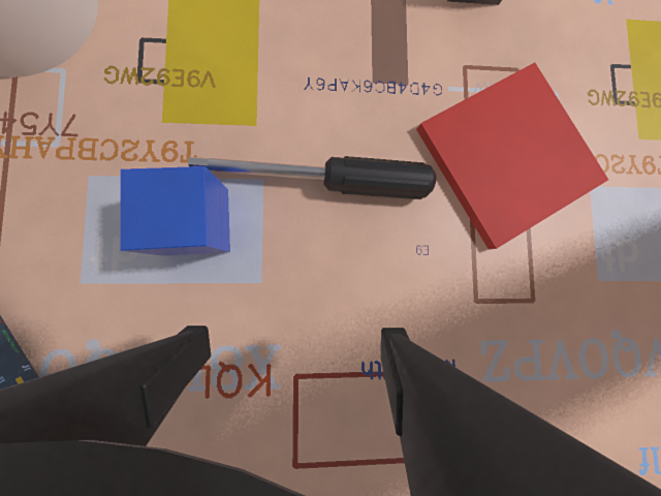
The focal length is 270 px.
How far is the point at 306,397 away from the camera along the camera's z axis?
145 mm

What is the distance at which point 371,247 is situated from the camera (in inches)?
6.09

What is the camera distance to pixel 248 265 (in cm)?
14.9

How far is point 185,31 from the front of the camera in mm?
158

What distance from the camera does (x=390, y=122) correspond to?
0.162m

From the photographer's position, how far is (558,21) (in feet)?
0.579

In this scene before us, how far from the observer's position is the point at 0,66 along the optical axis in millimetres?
141

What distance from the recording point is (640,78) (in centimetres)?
17.7

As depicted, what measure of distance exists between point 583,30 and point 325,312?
0.243m

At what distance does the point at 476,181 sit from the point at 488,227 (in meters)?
0.027

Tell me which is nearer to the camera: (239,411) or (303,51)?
(239,411)

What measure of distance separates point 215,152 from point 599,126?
23.5 cm

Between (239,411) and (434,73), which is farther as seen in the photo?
(434,73)

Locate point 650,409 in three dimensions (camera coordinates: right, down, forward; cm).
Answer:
(18.4, 9.3, 15.8)

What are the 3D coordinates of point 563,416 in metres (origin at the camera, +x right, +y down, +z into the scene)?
(0.131, 0.095, 0.154)

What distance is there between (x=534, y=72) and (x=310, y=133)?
0.139 metres

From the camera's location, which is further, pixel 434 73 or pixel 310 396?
pixel 434 73
